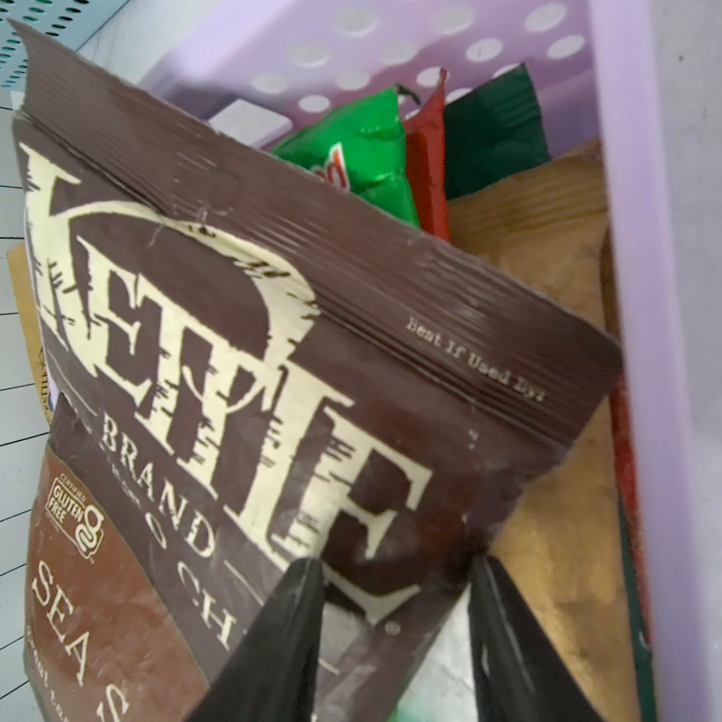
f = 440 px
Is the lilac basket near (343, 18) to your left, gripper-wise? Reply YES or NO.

YES

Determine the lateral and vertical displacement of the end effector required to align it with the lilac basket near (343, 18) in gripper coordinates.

left: 0.5 inches and up: 4.0 inches

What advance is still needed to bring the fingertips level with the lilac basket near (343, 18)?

about 1.9 inches

